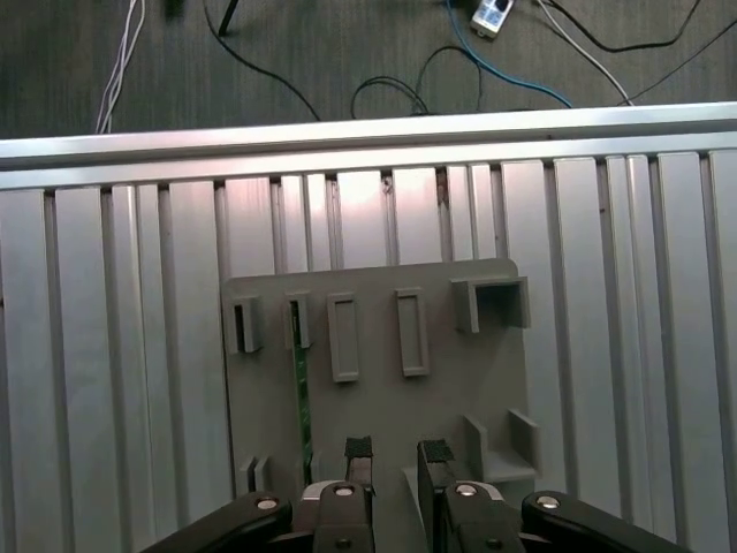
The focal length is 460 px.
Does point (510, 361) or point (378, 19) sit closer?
point (510, 361)

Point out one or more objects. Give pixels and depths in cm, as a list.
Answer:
- slatted aluminium table (645, 346): 33.1 cm
- grey holder plate (380, 404): 31.6 cm

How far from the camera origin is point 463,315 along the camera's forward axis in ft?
0.976

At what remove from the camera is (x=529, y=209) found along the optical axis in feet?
1.085

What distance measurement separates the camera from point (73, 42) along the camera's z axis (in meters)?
1.151

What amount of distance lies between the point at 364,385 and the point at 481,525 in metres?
0.223

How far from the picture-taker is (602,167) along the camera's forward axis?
338 millimetres

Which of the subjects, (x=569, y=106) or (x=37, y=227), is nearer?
(x=37, y=227)

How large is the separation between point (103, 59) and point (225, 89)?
32.1 centimetres

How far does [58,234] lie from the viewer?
1.043 ft

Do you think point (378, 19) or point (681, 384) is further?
point (378, 19)

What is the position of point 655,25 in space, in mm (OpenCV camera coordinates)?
(788, -701, 1229)

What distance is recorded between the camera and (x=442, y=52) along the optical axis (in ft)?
3.874

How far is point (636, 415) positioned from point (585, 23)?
1.255 metres

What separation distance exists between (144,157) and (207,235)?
0.240 ft

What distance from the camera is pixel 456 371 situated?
0.318 meters

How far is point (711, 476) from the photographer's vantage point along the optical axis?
0.329 m

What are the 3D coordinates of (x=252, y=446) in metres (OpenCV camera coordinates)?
(-0.078, 0.112, 0.313)
